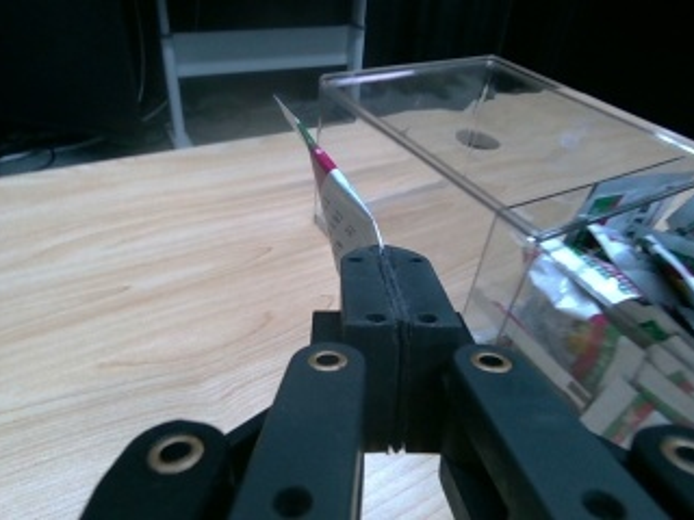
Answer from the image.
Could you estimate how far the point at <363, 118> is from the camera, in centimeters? 26.6 cm.
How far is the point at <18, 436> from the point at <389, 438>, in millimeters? 216 mm.
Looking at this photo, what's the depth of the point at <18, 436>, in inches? 8.5 in.
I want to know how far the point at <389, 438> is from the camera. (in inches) 3.3 in.
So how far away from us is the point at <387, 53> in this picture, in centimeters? 210.3 cm.
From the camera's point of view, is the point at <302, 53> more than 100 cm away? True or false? True.
